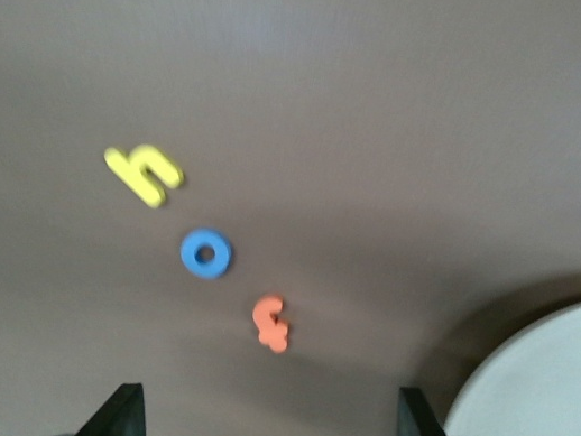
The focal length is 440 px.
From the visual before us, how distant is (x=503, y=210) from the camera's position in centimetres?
21.6

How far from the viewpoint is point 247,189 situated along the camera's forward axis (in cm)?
22.3

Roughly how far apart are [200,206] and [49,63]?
0.10 m

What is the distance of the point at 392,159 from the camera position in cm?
21.5

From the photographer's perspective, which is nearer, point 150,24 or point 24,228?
point 150,24

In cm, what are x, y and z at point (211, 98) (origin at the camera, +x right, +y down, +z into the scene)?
(-3.8, -5.8, 21.5)

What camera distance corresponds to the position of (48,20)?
0.21 metres

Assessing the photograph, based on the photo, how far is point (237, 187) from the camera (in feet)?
0.73

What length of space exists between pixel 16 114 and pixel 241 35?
0.12m

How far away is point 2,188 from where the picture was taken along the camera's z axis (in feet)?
0.76

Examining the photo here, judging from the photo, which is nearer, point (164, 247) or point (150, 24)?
point (150, 24)

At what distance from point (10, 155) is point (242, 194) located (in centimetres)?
12.2

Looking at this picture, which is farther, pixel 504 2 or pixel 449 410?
pixel 449 410

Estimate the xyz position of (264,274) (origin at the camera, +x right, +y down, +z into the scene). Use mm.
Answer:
(-14, 30, 233)

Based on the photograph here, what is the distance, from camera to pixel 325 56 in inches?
8.16

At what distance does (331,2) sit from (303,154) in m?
0.07

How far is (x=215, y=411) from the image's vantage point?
25.3cm

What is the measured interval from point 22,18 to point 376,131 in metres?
0.18

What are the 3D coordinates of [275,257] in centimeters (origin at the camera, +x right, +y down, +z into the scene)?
(-0.8, 2.1, 23.0)

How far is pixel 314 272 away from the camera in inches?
9.07

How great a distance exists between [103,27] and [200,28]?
4.6 centimetres
